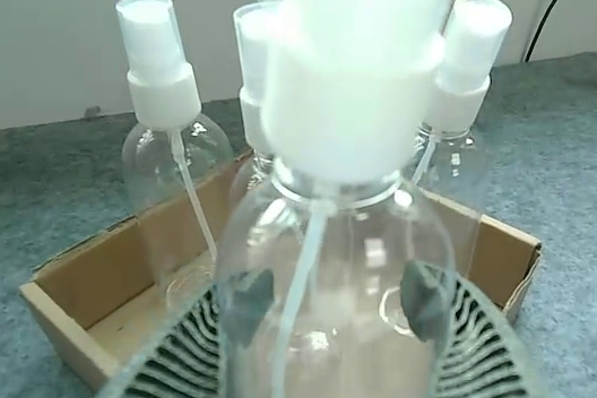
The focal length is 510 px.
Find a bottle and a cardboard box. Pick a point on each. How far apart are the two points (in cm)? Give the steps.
Bottle: at (176, 148), depth ≈ 18.7 cm
Cardboard box: at (94, 299), depth ≈ 22.5 cm
Gap in the image plane ≈ 8.1 cm
Depth gap = 22.5 - 18.7 = 3.8 cm
Distance = sqrt(gap in the image plane^2 + depth gap^2) = sqrt(8.1^2 + 3.8^2) = 8.9 cm
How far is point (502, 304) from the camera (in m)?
0.24
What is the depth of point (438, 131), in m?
0.18
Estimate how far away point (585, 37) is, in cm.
50.6
